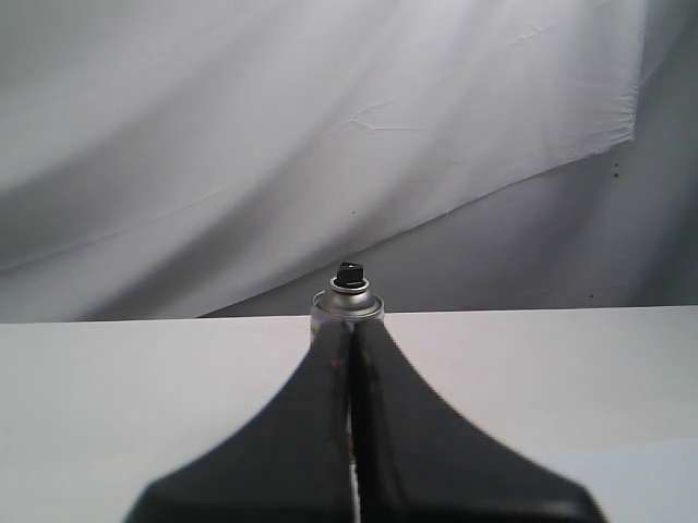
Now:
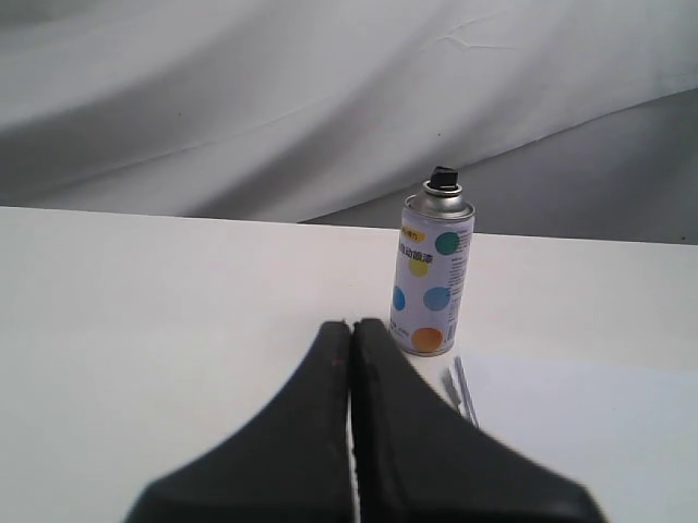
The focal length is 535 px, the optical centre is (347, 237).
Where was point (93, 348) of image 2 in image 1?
out of view
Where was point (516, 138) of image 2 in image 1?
[427, 212]
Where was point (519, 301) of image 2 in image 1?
[442, 387]
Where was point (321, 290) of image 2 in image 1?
[232, 397]
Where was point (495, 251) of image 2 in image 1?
[415, 332]
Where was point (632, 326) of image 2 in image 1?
[553, 404]
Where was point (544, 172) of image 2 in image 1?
[457, 243]
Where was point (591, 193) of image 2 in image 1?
[503, 260]
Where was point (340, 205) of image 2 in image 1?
[257, 290]
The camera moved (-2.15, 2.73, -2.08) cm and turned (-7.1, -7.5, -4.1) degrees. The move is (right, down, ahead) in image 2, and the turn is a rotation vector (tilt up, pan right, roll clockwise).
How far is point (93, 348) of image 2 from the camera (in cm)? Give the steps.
In image 1: out of view, so can't triangulate
Estimated depth ~ 45.9 cm
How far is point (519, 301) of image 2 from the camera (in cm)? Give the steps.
In image 1: (442, 387)
Lens distortion: small
Without the rotation = (442, 387) rotated by (7.1, 7.5, 4.1) degrees = (504, 330)
Disparity in y = 330 - 301 = 29 px
Pixels from centre = 330 - 237 = 93 px
Depth = (focal length * move down - pixels from centre * move ahead) / disparity = (535 * 2.73 - 93 * (-2.08)) / 29 = (1460.55 - (-193.44)) / 29 = 1653.99 / 29 = 57.0 cm
